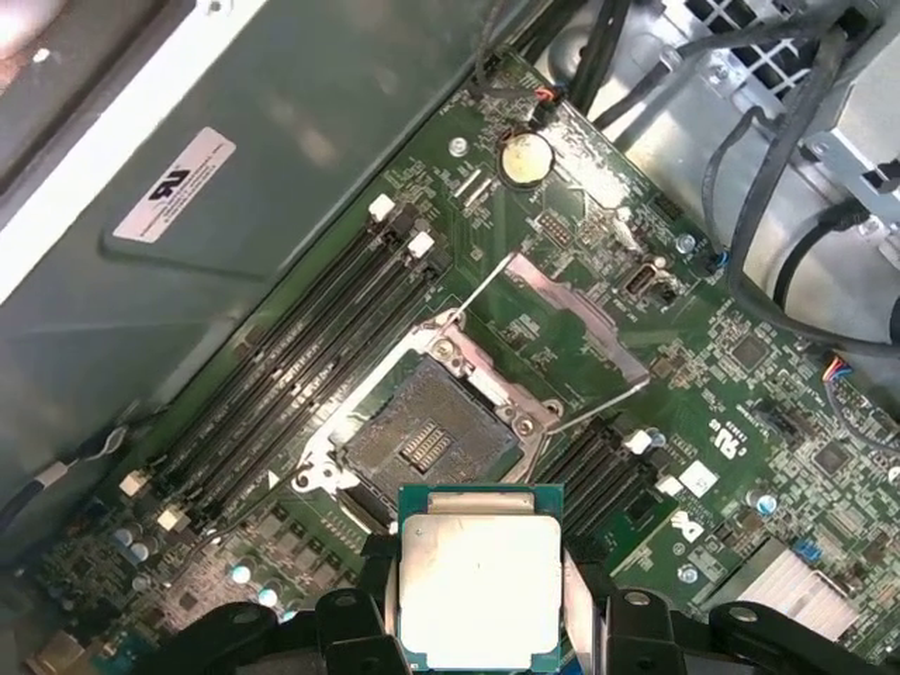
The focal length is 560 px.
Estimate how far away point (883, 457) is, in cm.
23.7
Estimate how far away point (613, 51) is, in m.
0.232
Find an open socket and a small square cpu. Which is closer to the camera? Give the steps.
Open socket: pixel (422, 433), depth ≈ 23.4 cm
Small square cpu: pixel (478, 601), depth ≈ 14.3 cm
Comparison: 14.3 < 23.4
Closer: small square cpu
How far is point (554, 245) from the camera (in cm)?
23.1
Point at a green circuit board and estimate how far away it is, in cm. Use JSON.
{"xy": [788, 408], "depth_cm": 23.5}
